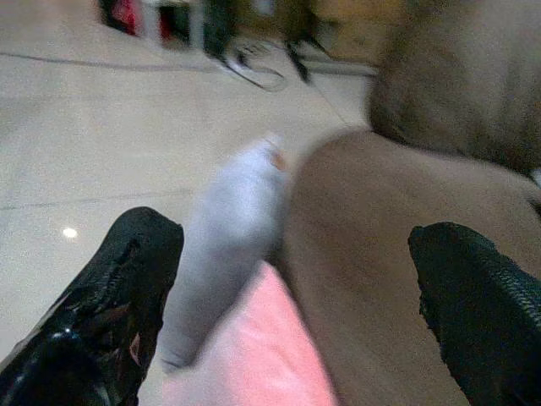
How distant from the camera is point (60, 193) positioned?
93.0cm

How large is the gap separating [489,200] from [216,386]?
1.426 feet

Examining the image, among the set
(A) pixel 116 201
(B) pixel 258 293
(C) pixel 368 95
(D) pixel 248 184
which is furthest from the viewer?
(A) pixel 116 201

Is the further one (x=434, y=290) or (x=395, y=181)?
(x=395, y=181)

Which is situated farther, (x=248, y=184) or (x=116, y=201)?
(x=116, y=201)

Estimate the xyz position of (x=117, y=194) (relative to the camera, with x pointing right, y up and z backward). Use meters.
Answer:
(-0.429, 0.018, -0.949)

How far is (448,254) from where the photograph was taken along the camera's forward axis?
0.275 ft

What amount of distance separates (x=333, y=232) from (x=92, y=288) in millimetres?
366

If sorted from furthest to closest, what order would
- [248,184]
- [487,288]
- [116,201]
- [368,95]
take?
[116,201], [368,95], [248,184], [487,288]

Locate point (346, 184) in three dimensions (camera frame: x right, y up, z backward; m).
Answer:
(0.102, 0.022, -0.470)

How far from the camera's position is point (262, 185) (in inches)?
18.98

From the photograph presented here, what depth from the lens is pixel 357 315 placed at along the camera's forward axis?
13.50 inches

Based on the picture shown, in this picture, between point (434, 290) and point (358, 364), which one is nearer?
point (434, 290)

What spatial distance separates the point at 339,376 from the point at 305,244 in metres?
0.149

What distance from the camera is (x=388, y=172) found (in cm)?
49.5

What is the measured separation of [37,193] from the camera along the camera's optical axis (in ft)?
3.026

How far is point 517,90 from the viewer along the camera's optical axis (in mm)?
533

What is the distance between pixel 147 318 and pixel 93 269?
1.5 centimetres

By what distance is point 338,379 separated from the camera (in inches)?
12.68

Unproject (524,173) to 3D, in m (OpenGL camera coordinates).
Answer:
(0.440, 0.047, -0.595)

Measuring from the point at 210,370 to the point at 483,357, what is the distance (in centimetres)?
38.3

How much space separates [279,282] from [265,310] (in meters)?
0.043

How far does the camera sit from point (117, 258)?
0.069 m
